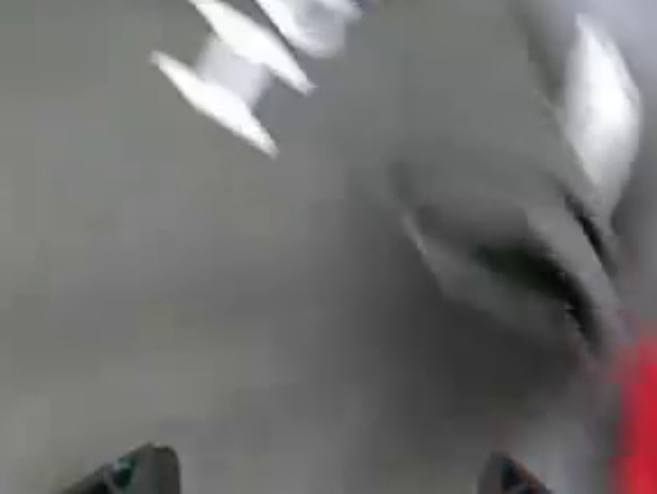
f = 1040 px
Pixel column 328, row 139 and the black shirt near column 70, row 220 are 2.2 inches apart.
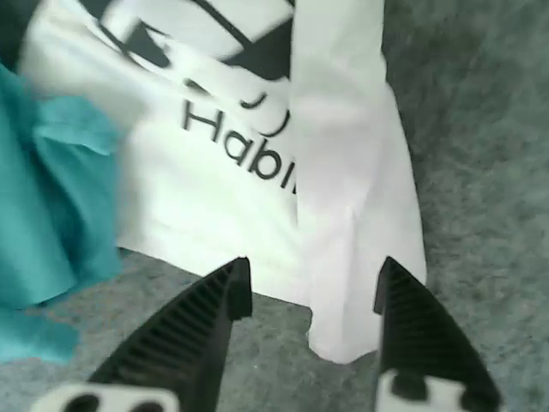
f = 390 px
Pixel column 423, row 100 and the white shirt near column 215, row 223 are 4.4 inches apart.
